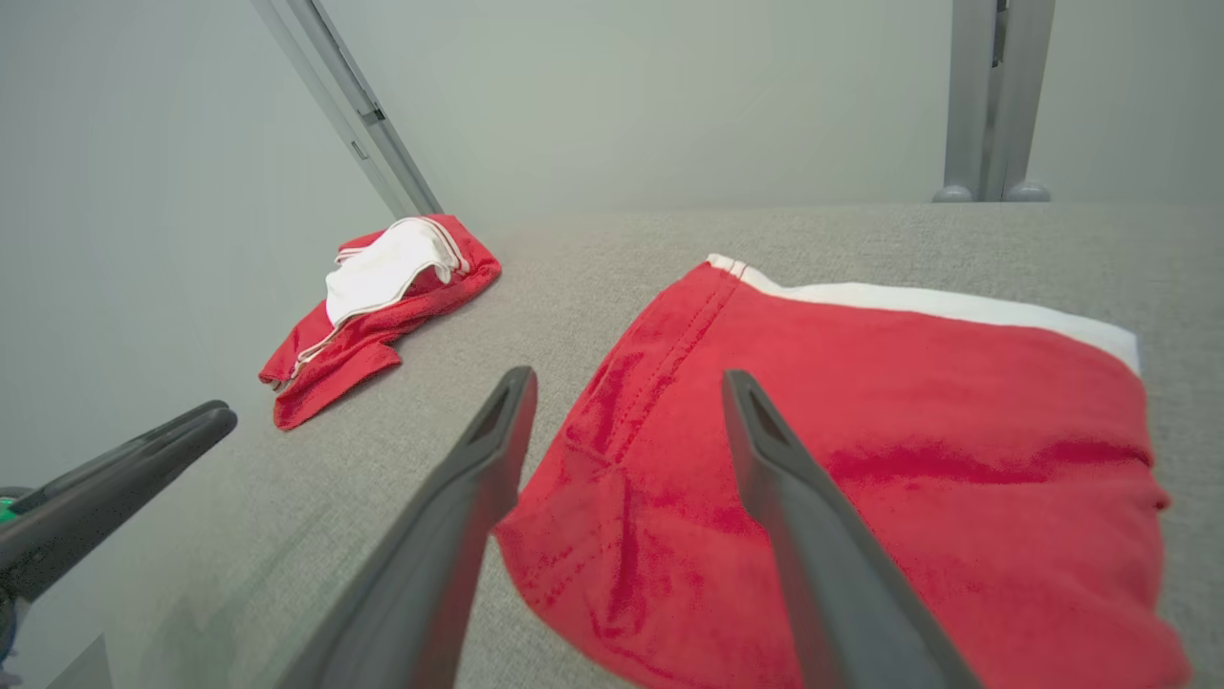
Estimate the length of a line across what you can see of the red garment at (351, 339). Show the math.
Actual size ≈ 19.8 cm
Endpoints: (274, 403), (475, 238)
Apparent size = √((475 - 274)² + (403 - 238)²) = 260 px
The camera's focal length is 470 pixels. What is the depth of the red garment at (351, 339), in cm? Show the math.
Distance = focal length × actual size / apparent size = 470 × 19.8 / 260 = 35.8 cm
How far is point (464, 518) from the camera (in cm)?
7.0
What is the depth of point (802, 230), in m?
0.308
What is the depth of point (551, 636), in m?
0.164
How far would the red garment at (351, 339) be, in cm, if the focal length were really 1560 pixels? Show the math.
Distance = focal length × actual size / apparent size = 1560 × 19.8 / 260 = 118.8 cm
